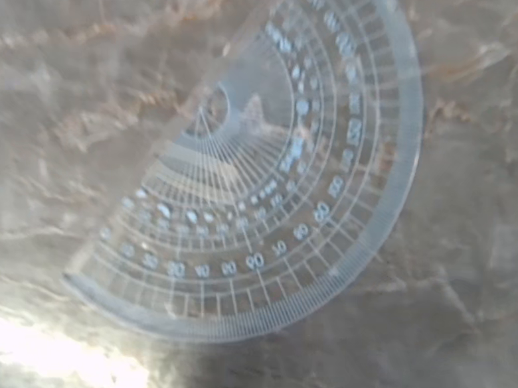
- Tell me the width of the protractor in the real world.
- Approximately 57 millimetres.
- Let me know the depth of the protractor.
- Depth: 109 millimetres.
- Estimate the physical length of the protractor from the picture.
- I'd guess 94 millimetres.
